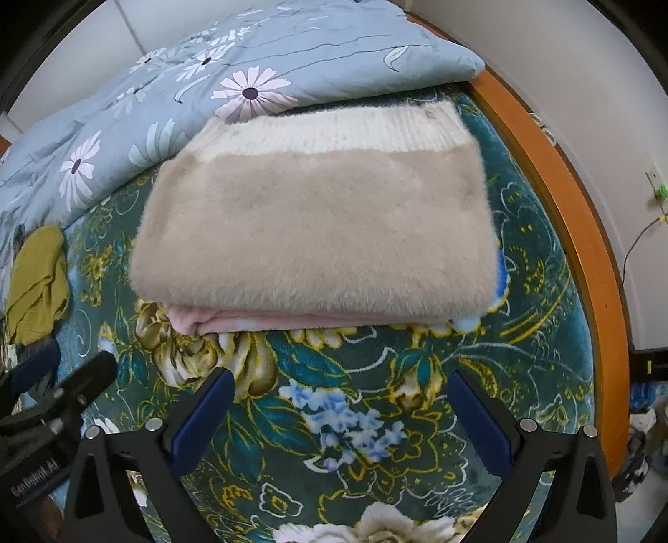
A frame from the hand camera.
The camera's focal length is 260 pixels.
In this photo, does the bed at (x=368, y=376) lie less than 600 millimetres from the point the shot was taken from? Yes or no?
Yes.
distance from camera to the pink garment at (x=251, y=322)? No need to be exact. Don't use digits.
Two hundred thirty-five millimetres.
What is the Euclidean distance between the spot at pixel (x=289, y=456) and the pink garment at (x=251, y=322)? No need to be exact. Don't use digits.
One hundred forty-four millimetres.
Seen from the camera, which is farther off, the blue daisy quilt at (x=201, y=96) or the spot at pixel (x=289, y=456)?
The blue daisy quilt at (x=201, y=96).
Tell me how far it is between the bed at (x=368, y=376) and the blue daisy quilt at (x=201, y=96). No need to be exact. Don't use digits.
Four hundred fifty-nine millimetres.
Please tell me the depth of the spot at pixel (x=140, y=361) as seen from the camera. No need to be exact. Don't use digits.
Two hundred fifty-two millimetres.
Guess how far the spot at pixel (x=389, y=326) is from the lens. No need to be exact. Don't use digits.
Two hundred forty-seven millimetres.
